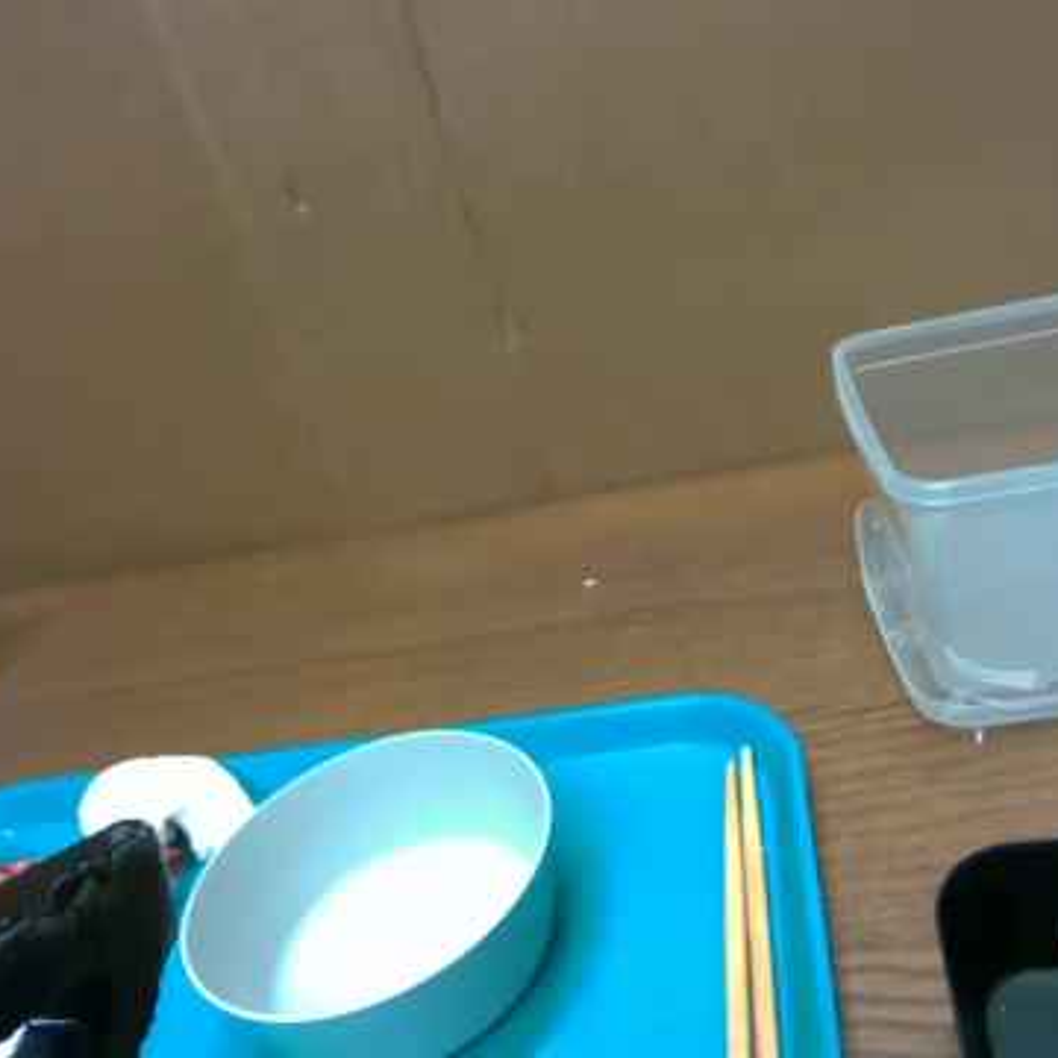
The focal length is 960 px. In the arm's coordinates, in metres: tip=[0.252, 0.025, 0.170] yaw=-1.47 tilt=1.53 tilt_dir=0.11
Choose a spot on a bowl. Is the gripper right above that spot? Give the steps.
Bowl: pixel (365, 936)
Where the gripper would land: below the picture
Offset right in the picture ≈ -0.135 m
Offset up in the picture ≈ 0.164 m
Picture right, in the arm's axes = (cos(yaw), sin(yaw)) = (cos(-1.47), sin(-1.47)) = (0.101, -0.995)
Picture up, in the arm's axes = (-sin(yaw), cos(yaw)) = (0.995, 0.101)
Move = offset right * picture right + offset up * picture up = -0.135 * (0.101, -0.995) + 0.164 * (0.995, 0.101) = (0.150, 0.151) m
New position = tip + move = (0.252, 0.025) + (0.150, 0.151) = (0.402, 0.176) m
Length of the move = sqrt(0.150^2 + 0.151^2) = 0.213 m
Lined up (within 0.02 m)? 0.213 >= 0.02, so no
